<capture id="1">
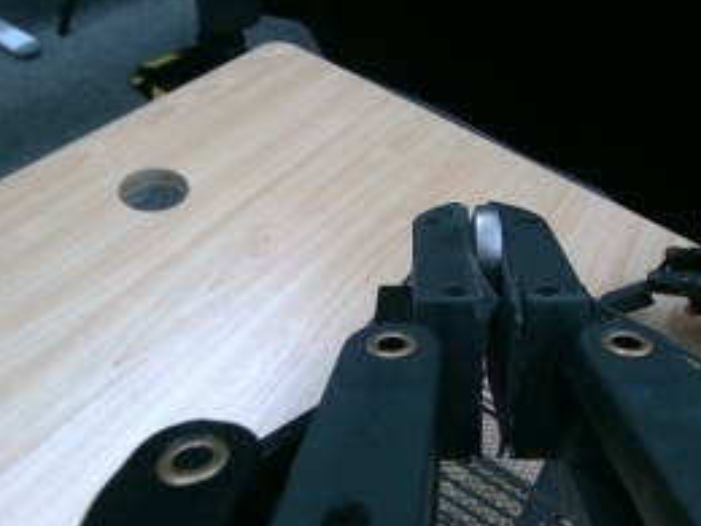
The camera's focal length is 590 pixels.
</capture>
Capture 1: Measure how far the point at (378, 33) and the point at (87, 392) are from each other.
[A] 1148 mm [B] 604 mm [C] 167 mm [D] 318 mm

[A] 1148 mm

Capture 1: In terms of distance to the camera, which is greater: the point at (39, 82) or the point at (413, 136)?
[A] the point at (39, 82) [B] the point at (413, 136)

[A] the point at (39, 82)

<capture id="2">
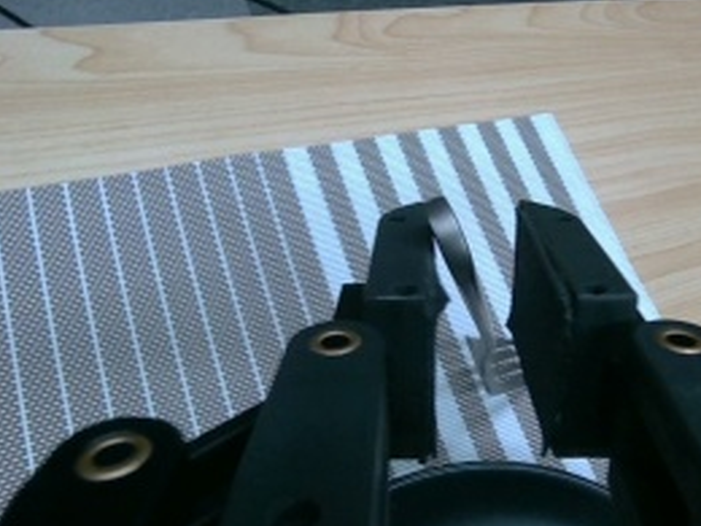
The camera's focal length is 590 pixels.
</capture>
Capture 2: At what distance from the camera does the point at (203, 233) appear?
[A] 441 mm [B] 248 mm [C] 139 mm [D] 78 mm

[B] 248 mm

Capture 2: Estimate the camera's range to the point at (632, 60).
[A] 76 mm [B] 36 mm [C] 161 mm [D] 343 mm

[D] 343 mm

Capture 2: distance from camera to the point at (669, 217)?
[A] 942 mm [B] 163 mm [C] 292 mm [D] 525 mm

[C] 292 mm

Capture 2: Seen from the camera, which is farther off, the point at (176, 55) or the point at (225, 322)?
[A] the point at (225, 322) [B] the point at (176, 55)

[B] the point at (176, 55)

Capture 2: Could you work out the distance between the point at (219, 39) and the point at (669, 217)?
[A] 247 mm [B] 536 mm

[A] 247 mm

